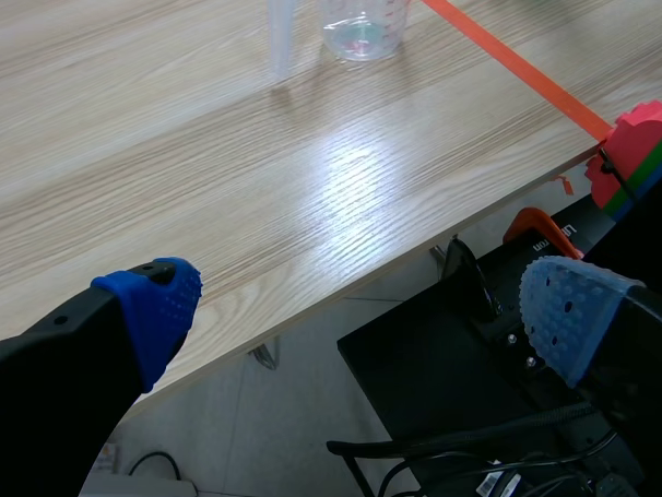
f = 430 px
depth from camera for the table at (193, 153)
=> That's 346 mm.
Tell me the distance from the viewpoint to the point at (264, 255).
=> Around 296 mm.
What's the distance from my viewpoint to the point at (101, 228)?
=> The point at (101, 228) sits about 314 mm away.
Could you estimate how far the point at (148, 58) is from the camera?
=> 411 mm, roughly.
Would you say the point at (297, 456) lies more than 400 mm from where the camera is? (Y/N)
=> Y
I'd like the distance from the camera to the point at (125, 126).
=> Approximately 367 mm.
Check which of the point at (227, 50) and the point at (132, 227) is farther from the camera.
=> I think the point at (227, 50).
